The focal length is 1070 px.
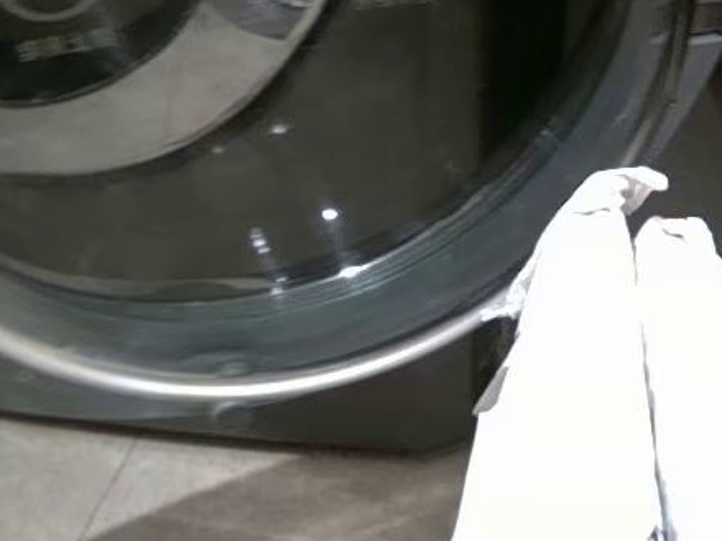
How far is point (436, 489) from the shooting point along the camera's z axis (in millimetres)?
927

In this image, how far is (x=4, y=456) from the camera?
3.264 feet

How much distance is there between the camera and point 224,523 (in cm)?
92.1

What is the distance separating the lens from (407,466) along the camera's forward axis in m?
0.951

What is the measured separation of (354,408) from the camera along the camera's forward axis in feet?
3.015

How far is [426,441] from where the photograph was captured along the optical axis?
932mm

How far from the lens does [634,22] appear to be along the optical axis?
0.531 meters
